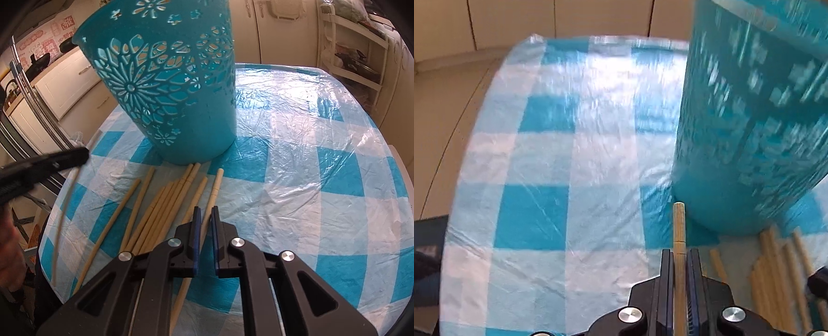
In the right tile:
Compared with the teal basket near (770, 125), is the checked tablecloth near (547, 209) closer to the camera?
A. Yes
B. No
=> B. No
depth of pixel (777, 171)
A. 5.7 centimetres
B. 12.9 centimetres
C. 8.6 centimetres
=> B. 12.9 centimetres
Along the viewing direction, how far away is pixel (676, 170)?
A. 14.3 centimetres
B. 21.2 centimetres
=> B. 21.2 centimetres
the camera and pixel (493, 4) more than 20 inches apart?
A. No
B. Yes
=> B. Yes
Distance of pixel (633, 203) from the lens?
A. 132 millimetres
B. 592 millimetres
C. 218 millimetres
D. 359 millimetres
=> C. 218 millimetres
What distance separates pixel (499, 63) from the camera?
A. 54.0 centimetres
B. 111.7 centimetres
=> B. 111.7 centimetres
